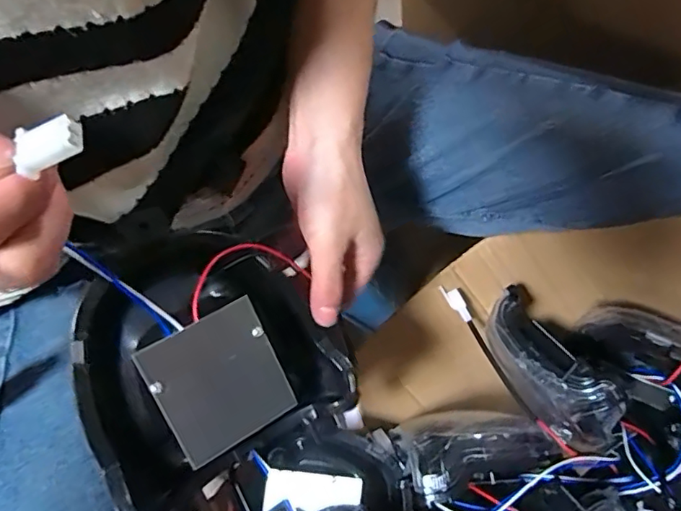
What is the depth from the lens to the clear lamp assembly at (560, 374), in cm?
41.8
